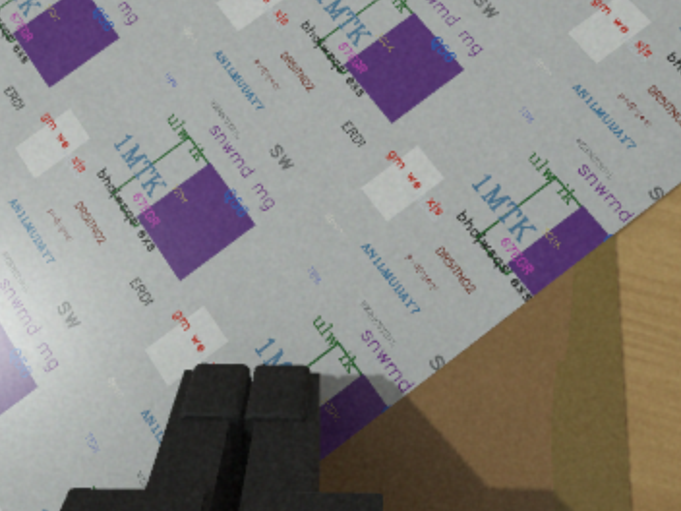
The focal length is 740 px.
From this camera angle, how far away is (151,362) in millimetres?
165

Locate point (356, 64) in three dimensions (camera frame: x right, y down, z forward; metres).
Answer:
(0.004, -0.045, 0.171)

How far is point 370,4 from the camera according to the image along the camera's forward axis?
17.3 cm

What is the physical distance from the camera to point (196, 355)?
0.537ft

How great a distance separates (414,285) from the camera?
0.161 meters

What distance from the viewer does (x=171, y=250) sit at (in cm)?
16.9

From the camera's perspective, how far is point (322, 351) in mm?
161

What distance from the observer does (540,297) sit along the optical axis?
0.157 m

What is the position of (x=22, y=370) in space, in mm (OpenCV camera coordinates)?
(-71, 25, 168)

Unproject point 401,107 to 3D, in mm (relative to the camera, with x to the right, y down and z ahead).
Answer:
(14, -34, 168)

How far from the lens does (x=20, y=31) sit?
0.602 ft

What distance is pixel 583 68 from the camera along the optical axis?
0.539 ft
